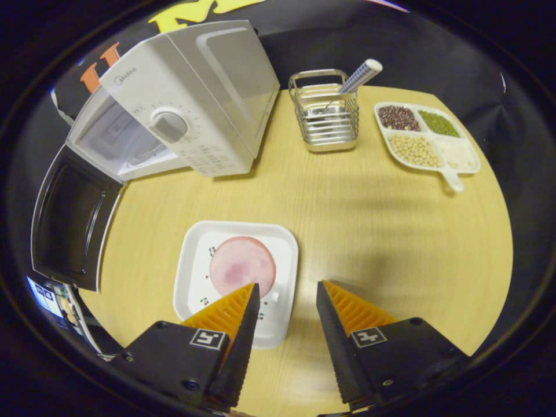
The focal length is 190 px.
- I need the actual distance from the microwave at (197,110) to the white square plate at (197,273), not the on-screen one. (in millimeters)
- 209 millimeters
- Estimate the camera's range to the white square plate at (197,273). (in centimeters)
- 20.9 centimeters
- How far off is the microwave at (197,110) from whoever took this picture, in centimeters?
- 13.3 centimeters
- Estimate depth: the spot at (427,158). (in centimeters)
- 16.6 centimeters
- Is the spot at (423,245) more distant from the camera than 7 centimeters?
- Yes
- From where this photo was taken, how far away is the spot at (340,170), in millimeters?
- 213 millimeters
